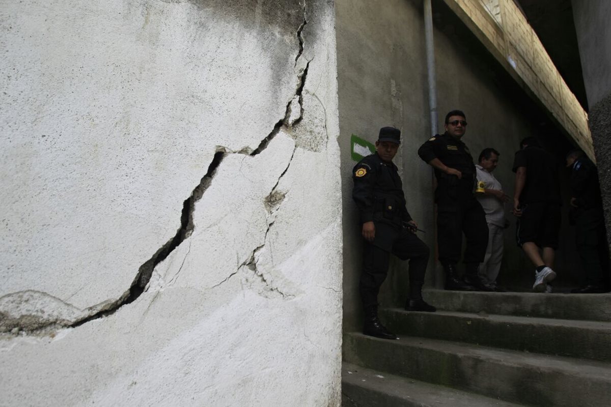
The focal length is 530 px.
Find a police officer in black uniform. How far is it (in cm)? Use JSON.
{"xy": [385, 231], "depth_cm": 441.8}
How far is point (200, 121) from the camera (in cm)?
279.5
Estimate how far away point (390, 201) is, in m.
4.503
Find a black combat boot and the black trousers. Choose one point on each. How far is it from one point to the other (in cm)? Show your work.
Black combat boot: pixel (375, 324), depth: about 433.1 cm
Black trousers: pixel (382, 260), depth: about 436.0 cm
Difference in the image plane: about 53.4 cm
Depth difference = 436.0 - 433.1 = 2.9 cm
Total distance = sqrt(difference in the image plane^2 + depth difference^2) = sqrt(53.4^2 + 2.9^2) = 53.5 cm
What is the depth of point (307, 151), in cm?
310.0
